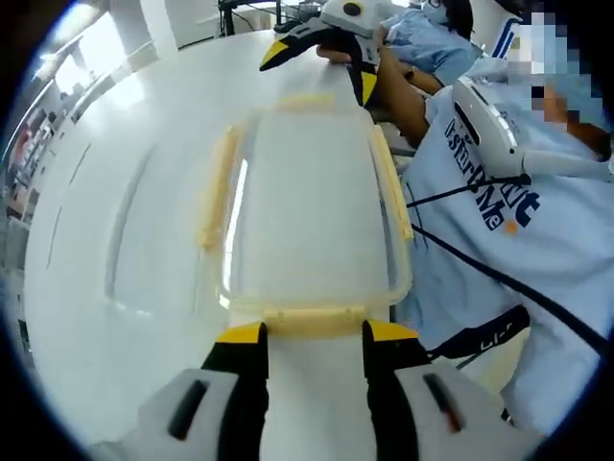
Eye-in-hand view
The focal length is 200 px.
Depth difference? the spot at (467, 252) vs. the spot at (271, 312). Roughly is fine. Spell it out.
Seven centimetres.
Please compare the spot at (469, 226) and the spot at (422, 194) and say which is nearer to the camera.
The spot at (469, 226).
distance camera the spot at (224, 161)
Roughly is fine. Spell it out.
Sixteen centimetres.
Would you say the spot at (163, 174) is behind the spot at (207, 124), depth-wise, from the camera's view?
No.
